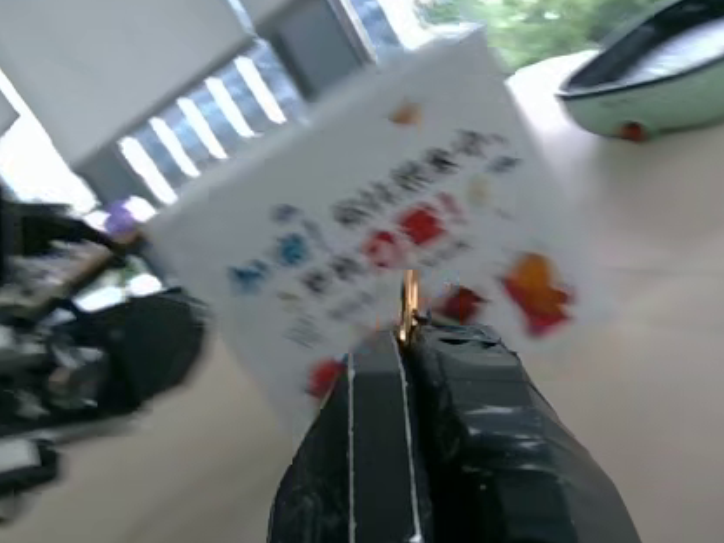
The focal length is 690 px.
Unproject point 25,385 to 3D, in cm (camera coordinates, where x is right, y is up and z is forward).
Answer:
(-10.8, -3.7, 21.4)

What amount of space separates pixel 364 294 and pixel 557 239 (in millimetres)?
91

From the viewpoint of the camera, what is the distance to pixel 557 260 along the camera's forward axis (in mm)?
315

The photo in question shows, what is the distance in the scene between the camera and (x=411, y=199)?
0.976 ft

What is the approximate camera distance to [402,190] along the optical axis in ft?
0.971

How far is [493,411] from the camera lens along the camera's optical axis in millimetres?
66

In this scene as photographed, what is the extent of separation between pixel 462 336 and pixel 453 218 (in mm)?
224

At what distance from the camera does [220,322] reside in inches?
12.55

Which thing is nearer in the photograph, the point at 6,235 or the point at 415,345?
the point at 415,345

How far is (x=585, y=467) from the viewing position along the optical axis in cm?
6.3

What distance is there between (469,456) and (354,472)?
0.035 ft

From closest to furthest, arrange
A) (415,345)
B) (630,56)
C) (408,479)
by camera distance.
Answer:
(408,479), (415,345), (630,56)

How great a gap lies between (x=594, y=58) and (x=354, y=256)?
0.343 meters

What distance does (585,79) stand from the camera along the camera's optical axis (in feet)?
1.757

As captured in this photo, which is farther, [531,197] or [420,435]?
[531,197]

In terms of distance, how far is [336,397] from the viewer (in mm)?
71

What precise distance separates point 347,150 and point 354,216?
1.14 inches

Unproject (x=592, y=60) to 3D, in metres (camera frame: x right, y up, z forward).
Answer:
(0.180, 0.166, 0.547)

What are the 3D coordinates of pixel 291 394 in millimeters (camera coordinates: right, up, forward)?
(-35, -60, 333)

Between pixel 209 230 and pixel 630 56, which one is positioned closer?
pixel 209 230

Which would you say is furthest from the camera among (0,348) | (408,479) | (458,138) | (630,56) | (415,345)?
(630,56)

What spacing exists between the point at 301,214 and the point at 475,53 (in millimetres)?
98

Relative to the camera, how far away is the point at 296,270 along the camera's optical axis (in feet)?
1.017
